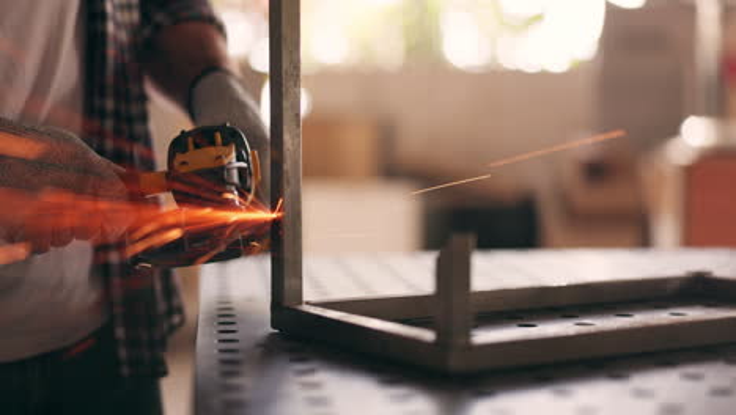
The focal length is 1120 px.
Is the separation between the grinder body and the camera under 10 feet? Answer yes or no.
Answer:
yes
From where this photo was taken, how far away is point (73, 228) (feet)?
Answer:
4.3 feet
Which sits closer to the camera, point (246, 222) or point (172, 62), in this frame?
Answer:
point (246, 222)
Guess how far point (30, 268) is from the lens. Answer in feet.
Answer:
4.9 feet
